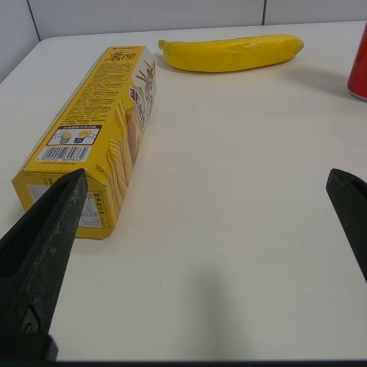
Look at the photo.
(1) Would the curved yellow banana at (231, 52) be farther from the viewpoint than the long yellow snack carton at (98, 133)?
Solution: Yes
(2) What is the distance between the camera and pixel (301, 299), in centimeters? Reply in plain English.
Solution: The range from the camera to pixel (301, 299) is 19.2 cm.
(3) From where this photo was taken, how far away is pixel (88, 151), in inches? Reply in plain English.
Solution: The camera is separated from pixel (88, 151) by 8.0 in.
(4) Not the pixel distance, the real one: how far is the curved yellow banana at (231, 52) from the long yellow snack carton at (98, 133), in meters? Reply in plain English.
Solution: The curved yellow banana at (231, 52) and the long yellow snack carton at (98, 133) are 0.261 m apart.
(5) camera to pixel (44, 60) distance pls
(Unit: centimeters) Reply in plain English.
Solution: From the lens, pixel (44, 60) is about 50.7 cm away.
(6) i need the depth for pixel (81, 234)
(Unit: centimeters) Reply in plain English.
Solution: Pixel (81, 234) is at a depth of 22.8 cm.
